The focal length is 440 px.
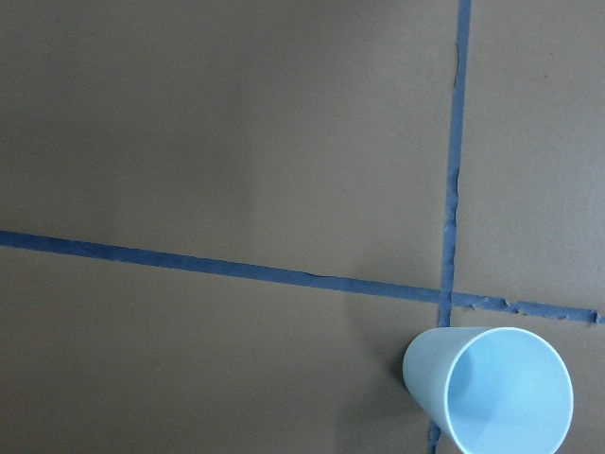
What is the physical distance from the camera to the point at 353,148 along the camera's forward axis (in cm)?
32.1

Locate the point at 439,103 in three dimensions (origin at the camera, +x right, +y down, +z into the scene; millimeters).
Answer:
(104, -96, 335)

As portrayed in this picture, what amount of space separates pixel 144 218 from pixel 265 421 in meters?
0.157

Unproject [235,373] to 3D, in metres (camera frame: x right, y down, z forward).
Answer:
(-0.045, 0.096, 0.294)

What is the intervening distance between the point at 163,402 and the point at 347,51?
10.93 inches

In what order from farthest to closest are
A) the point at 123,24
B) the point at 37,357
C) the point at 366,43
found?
the point at 366,43 → the point at 123,24 → the point at 37,357

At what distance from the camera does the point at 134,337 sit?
0.286 m

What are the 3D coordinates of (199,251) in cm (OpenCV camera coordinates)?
(-7.0, 1.5, 29.8)

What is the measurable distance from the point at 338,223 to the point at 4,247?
0.219 meters

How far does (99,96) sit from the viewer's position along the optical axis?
297 millimetres

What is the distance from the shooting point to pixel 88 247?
0.941 feet

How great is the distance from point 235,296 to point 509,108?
25.4 centimetres

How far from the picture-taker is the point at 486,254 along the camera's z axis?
0.329m

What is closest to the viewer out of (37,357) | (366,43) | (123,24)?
(37,357)

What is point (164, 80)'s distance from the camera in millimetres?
305

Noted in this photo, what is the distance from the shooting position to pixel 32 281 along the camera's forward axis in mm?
280

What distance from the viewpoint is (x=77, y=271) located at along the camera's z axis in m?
0.284

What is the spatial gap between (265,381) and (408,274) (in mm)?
125

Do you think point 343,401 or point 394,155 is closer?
point 343,401

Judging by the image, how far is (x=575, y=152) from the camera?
34.9 cm

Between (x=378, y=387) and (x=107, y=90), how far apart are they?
0.276 meters

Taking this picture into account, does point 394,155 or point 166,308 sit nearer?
point 166,308

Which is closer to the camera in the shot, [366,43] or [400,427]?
[400,427]
